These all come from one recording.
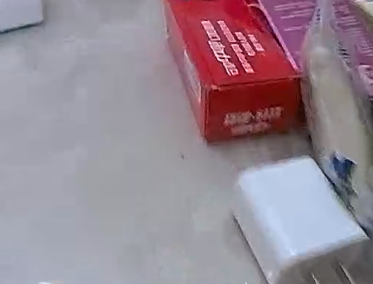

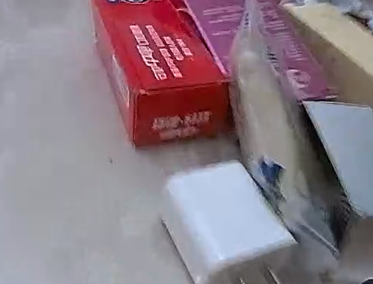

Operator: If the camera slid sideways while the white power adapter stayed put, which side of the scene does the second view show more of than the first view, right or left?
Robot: right
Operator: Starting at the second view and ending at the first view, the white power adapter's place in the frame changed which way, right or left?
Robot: right
